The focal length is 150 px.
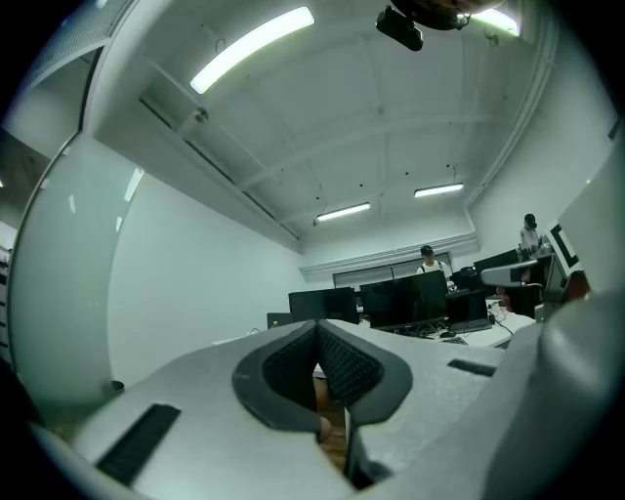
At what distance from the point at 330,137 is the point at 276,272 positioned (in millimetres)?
2932

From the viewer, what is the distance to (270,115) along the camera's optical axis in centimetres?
171.2

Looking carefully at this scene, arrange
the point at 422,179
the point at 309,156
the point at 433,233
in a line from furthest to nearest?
1. the point at 433,233
2. the point at 422,179
3. the point at 309,156

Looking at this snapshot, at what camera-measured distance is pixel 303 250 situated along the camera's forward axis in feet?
16.209

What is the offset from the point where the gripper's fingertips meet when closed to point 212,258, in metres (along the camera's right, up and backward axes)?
(-1.464, -0.091, -1.773)

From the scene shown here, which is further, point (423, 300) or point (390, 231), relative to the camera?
point (390, 231)

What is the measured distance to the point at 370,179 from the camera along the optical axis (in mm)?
3010

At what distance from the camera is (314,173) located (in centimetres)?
286.5

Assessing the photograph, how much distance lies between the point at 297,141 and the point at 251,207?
1.787 meters

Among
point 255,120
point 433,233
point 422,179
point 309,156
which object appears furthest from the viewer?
point 433,233

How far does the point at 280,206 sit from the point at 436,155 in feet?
12.630

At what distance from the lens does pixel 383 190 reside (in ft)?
10.209

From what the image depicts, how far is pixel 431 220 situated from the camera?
3.513m

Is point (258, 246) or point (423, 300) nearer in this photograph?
point (423, 300)

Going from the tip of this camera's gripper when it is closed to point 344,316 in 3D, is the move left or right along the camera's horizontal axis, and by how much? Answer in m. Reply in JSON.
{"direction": "right", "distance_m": 0.239}

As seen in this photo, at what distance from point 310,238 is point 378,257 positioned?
7.453 ft

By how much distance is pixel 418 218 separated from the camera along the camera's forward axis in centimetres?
368.2

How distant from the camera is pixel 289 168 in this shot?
8.856 ft

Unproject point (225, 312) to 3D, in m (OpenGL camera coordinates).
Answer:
(-1.273, -0.920, -1.846)

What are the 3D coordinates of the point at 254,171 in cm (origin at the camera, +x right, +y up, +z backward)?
(-118.6, 155.0, -265.4)

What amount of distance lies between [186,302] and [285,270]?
2.434 meters

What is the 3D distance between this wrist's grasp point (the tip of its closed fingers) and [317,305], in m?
1.210

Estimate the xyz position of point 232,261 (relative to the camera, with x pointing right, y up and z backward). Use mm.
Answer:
(-1314, -211, -2228)

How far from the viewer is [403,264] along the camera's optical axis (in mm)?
3940

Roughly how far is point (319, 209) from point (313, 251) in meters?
1.548

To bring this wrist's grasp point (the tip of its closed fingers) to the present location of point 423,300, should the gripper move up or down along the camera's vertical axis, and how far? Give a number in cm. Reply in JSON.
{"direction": "down", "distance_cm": 34.0}

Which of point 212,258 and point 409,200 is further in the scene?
point 409,200
